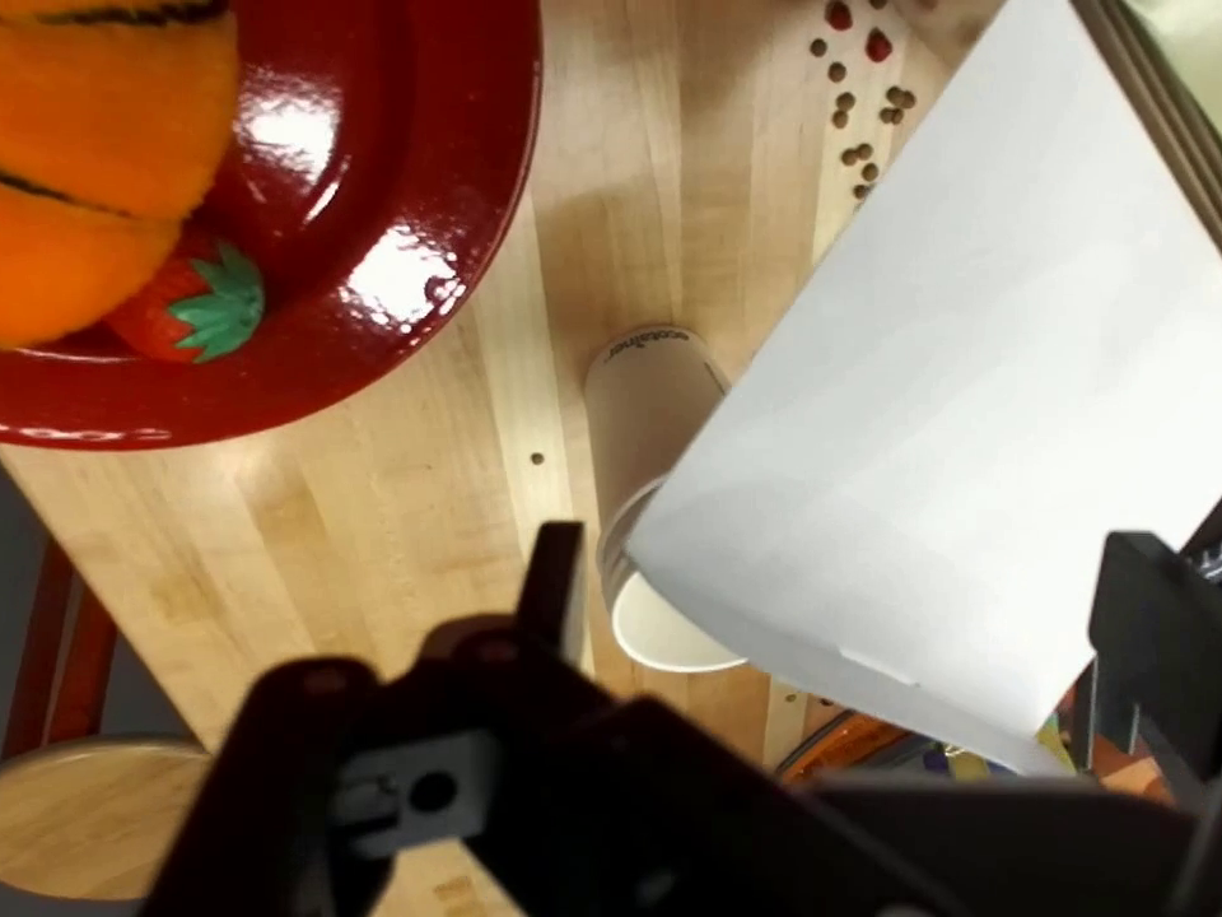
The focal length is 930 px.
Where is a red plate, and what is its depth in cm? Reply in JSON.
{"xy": [368, 186], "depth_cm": 29.3}
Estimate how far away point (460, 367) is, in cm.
36.0
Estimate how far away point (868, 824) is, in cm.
8.7
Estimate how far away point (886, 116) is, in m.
0.330
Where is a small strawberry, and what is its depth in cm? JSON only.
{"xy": [187, 320], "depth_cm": 27.3}
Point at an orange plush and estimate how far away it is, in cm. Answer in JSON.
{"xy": [45, 106], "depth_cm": 18.1}
